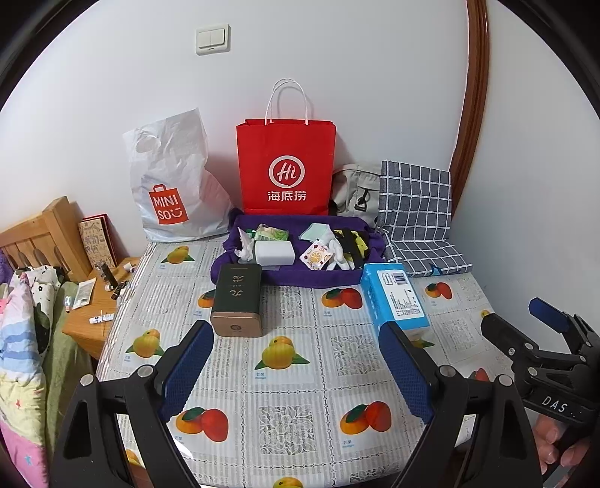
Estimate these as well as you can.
In the real scene, the black strap seen at 351,244 and the white pack seen at 274,252 are separated by 0.17 meters, point to point.
The red paper bag seen at 287,169 has a depth from the camera of 0.52 meters.
Width-wise, the dark green tin seen at 237,298 comes in at 0.08 meters.
